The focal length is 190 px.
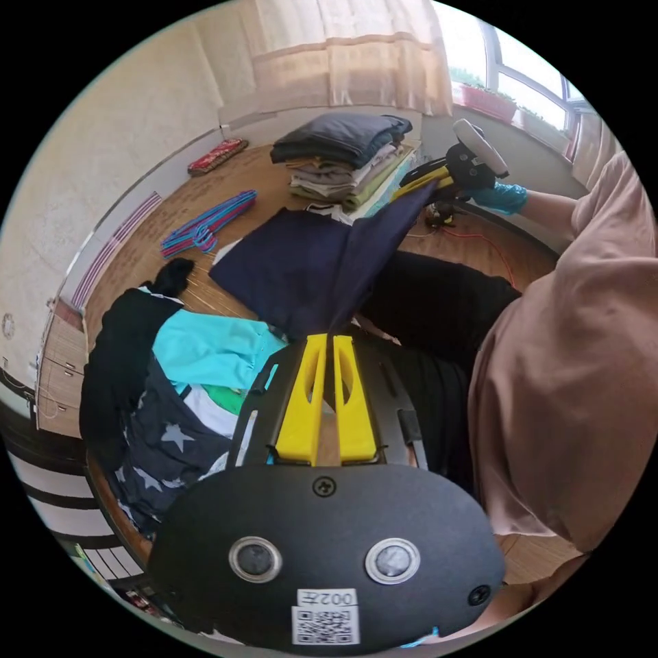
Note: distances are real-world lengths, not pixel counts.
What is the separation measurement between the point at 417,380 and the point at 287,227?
542 mm

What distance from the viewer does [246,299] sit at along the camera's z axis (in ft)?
1.441

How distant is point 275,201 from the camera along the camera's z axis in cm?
64.9

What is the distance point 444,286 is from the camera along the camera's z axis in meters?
0.300

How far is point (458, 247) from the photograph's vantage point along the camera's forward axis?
3.696 feet

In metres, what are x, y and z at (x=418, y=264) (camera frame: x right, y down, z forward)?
(0.163, -0.134, 0.331)

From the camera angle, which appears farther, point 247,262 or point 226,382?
point 247,262

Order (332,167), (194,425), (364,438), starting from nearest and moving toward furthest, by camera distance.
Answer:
1. (364,438)
2. (194,425)
3. (332,167)

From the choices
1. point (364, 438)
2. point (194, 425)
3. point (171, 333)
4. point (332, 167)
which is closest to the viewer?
point (364, 438)

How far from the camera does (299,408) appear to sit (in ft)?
0.249

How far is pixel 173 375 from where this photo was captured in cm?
30.2

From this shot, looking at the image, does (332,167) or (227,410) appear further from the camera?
(332,167)

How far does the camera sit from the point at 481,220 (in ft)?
4.011

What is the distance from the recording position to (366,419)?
0.234 feet

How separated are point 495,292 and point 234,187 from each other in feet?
4.165

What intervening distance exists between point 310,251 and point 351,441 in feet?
1.592

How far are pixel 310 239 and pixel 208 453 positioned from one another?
1.892ft

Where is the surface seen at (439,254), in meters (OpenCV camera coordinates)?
(0.710, -0.536, 1.113)

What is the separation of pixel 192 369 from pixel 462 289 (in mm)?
515

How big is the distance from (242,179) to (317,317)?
1.135 metres

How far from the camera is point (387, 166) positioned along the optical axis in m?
0.616

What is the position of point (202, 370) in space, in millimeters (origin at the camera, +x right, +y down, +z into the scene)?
(-246, 67, 314)

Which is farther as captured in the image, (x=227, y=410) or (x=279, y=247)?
(x=279, y=247)
